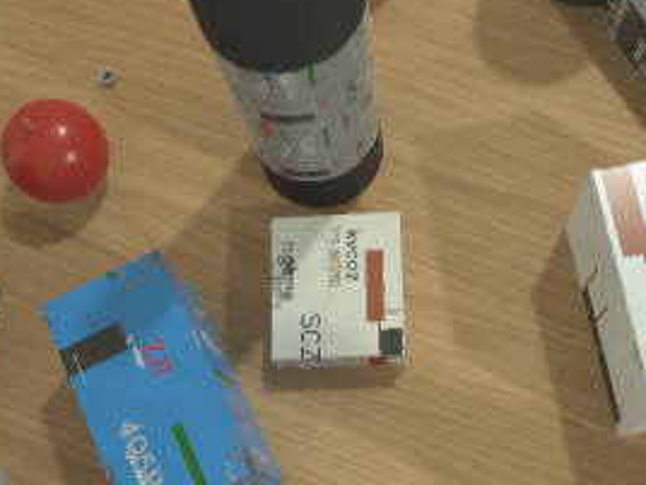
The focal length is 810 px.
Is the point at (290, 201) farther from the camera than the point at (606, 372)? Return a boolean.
True
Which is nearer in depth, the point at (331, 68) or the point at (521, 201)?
The point at (331, 68)
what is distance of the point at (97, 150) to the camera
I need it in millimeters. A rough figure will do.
About 485 mm
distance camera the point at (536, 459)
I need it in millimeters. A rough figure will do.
About 430 mm
